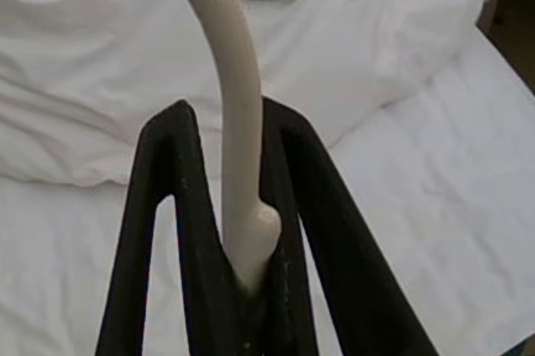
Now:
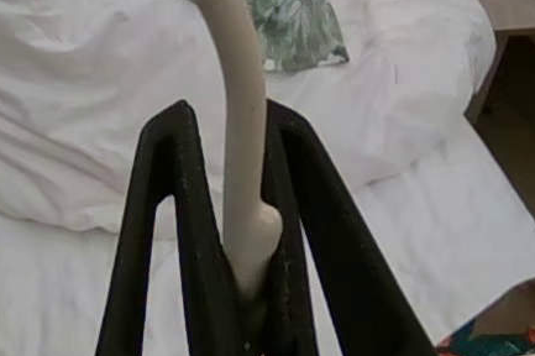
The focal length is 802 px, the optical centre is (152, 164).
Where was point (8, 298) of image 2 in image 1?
[23, 262]
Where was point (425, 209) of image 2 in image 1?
[445, 126]
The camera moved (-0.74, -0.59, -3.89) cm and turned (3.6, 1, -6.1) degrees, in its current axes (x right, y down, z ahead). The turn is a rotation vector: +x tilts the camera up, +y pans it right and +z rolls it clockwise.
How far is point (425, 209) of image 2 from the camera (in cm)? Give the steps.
Match in image 1: (445, 126)
Lens distortion: small
With the camera's turn undone = (445, 126) rotated by (-3.6, -1, 6.1) degrees = (429, 207)
Parallax in x = 429 − 425 = 4 px, too small to triangulate
Estimated depth ≈ 115.7 cm
